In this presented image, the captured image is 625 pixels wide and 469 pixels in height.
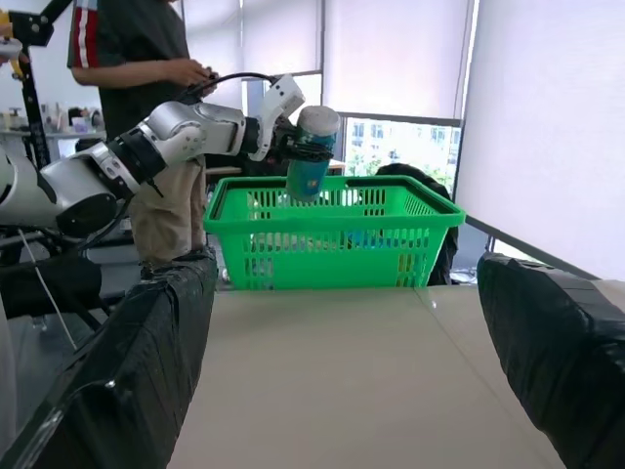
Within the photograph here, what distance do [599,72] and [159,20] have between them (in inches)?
44.31

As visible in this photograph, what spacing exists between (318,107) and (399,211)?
0.37 m

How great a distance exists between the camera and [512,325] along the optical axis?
0.08m

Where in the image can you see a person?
[146,78]

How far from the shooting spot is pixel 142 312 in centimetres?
6.6

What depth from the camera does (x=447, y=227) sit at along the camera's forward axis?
59.9cm

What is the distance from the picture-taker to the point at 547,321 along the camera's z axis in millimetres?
71

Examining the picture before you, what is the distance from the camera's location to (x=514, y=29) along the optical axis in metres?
1.02

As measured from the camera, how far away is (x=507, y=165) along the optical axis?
3.467 feet

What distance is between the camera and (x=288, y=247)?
0.59m

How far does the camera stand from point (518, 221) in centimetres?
102.0

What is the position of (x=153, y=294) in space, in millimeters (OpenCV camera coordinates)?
(-28, 11, 71)

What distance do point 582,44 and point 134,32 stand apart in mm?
1128

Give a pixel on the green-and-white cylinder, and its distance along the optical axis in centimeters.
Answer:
[311, 166], 58.8 centimeters

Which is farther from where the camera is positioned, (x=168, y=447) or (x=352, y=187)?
(x=352, y=187)

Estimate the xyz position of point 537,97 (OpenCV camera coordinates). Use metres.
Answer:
(0.578, -0.345, 0.960)

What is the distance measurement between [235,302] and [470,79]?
42.15 inches

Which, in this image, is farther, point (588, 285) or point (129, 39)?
point (129, 39)

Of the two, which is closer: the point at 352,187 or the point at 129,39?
the point at 352,187
